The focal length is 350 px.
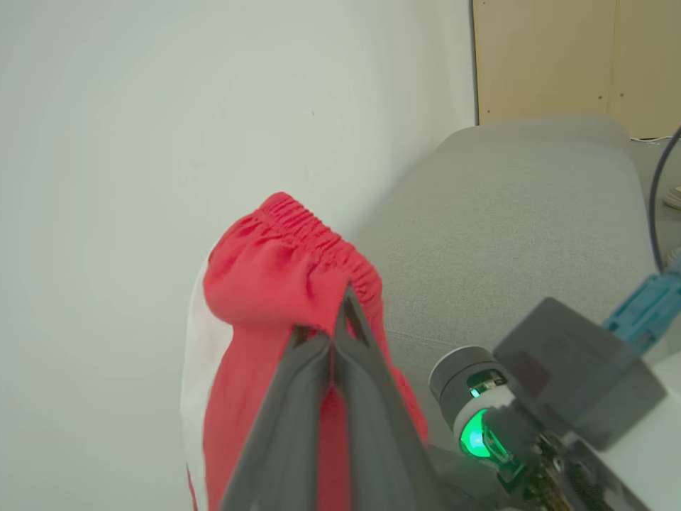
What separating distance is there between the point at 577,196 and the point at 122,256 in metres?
0.778

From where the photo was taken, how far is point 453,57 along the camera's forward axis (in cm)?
150.8

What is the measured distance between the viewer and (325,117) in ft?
2.757

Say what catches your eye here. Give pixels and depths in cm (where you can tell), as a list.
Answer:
- red clothing [267, 283]
- wooden cabinet [591, 63]: 155.5 cm
- grey seat [521, 213]: 63.1 cm

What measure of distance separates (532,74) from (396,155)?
107.9 centimetres

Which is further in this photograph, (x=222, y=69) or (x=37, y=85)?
(x=222, y=69)

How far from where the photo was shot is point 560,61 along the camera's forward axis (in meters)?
1.613

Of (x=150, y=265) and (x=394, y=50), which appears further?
(x=394, y=50)

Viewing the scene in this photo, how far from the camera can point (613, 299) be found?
0.439 m

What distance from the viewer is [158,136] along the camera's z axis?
1.695 feet

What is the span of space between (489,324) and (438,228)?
23.2 centimetres

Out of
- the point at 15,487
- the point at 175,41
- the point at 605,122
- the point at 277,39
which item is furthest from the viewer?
the point at 605,122

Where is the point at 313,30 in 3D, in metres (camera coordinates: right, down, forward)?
(-0.060, -0.502, 0.781)

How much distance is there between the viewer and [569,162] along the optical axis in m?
0.769

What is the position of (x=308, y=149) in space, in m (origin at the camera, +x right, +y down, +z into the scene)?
(-0.074, -0.241, 0.796)

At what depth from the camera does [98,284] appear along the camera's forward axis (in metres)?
0.454

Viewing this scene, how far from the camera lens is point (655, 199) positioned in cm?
113.5

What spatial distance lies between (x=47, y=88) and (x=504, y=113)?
1.927 metres
